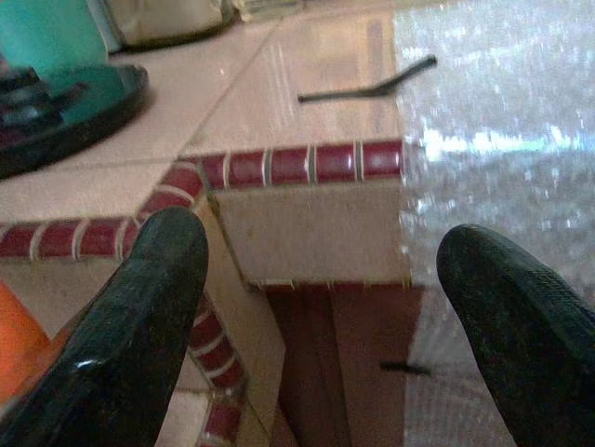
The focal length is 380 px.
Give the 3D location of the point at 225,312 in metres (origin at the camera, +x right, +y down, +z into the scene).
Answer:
(-0.038, 0.047, 0.194)

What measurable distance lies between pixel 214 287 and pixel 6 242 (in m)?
0.090

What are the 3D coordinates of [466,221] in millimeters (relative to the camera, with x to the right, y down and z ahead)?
(64, -1, 141)

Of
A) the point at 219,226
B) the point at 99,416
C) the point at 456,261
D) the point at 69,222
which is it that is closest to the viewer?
the point at 99,416

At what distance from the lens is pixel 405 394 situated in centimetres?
38.4

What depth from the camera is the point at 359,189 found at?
6.42 inches

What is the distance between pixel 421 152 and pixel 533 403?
9.5cm

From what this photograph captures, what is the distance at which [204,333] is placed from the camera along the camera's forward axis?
183 mm

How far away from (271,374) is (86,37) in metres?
0.330

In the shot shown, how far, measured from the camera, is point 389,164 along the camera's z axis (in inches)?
6.18

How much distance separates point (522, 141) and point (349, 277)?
0.351ft

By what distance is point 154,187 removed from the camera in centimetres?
17.4

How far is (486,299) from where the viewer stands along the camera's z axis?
8.1cm

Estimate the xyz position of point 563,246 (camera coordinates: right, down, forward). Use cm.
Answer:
(10.0, 0.9, 13.8)

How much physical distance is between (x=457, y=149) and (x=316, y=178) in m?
0.059

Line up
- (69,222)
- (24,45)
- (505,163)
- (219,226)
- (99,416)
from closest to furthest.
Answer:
(99,416)
(505,163)
(69,222)
(219,226)
(24,45)

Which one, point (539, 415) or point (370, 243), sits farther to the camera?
point (370, 243)

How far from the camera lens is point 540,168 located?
13.1cm

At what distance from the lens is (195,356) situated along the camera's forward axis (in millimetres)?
189

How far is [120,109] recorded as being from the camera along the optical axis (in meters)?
0.234

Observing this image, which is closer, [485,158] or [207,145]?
[485,158]

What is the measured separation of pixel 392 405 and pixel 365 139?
345 mm

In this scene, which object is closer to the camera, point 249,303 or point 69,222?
point 69,222
